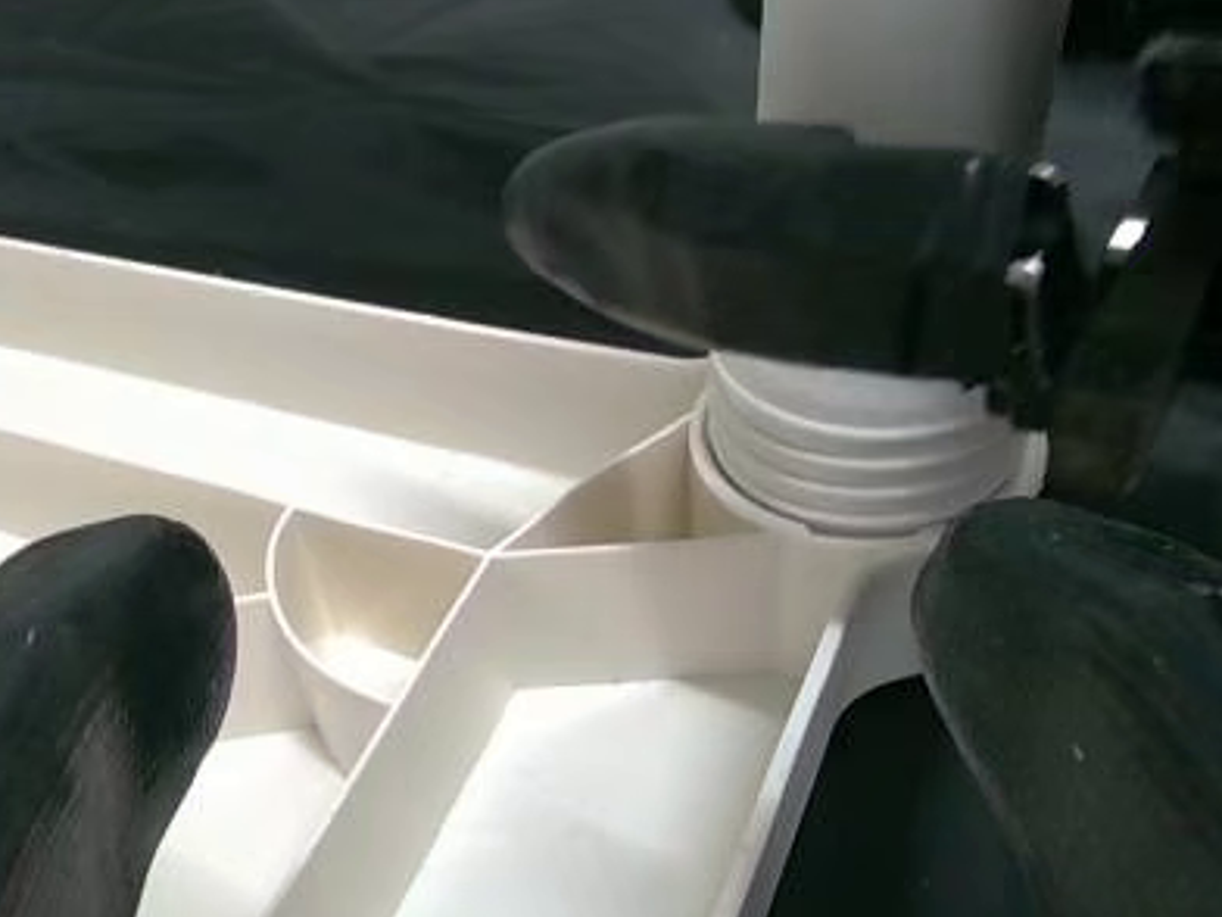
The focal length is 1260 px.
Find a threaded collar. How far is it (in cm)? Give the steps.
Location: (849, 444)
Edge pixels: (695, 432), (1014, 473)
Size in pixels = sqrt((1014 - 695)^2 + (473 - 432)^2) = 322 px
True size ≈ 4.4 cm
Distance = focal length * true size / size in pixels = 1260 * 4.4 / 322 = 17.2 cm
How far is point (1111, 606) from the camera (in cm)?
7.4
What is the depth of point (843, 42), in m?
0.15
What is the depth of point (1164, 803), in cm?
6.9
